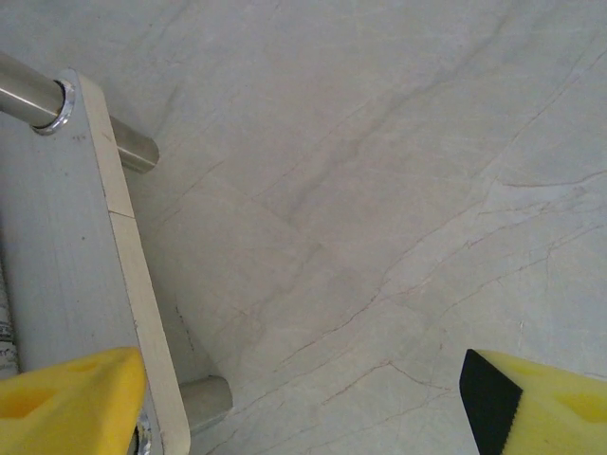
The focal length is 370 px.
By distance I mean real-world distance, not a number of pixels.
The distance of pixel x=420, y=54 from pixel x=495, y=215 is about 4 in.
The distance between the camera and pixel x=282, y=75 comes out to 9 in.
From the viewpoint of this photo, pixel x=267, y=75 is 9 in away.
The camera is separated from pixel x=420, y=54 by 8 in.
